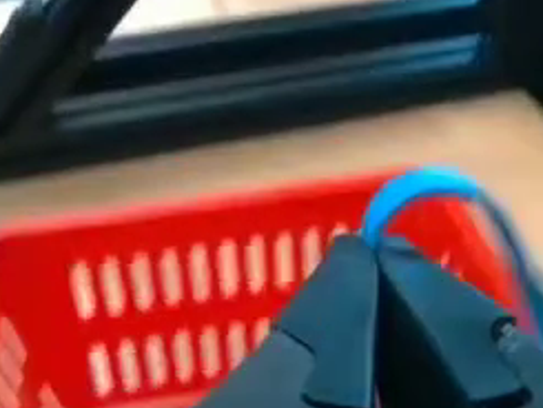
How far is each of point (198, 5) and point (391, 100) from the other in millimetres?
149

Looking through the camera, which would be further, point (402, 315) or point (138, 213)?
point (138, 213)

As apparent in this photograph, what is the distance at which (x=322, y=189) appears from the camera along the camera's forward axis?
0.176m

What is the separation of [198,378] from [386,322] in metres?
0.115

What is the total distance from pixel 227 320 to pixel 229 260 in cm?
1.6

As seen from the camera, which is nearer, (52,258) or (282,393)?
(282,393)

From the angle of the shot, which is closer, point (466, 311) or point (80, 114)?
point (466, 311)

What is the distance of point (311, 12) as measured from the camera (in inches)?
13.30

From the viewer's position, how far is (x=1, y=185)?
275mm

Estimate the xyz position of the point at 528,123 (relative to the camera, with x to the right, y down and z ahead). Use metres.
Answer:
(0.107, -0.034, 0.292)

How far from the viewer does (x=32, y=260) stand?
0.167 metres

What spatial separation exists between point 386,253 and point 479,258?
0.212 ft

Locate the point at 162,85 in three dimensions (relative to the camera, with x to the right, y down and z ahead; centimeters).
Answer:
(-4.6, -5.1, 30.5)

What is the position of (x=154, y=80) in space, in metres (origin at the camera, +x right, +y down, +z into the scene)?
(-0.050, -0.053, 0.308)

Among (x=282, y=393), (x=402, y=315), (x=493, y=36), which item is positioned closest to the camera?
(x=282, y=393)

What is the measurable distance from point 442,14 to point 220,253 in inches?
7.97

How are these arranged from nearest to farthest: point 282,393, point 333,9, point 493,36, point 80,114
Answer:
point 282,393 < point 80,114 < point 493,36 < point 333,9

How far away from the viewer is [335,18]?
331 millimetres

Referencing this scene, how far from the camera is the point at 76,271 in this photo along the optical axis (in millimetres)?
176

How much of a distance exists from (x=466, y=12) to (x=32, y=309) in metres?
0.245

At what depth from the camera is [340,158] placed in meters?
0.279

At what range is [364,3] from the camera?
1.118 ft

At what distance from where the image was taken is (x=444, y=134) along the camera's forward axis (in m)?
0.289
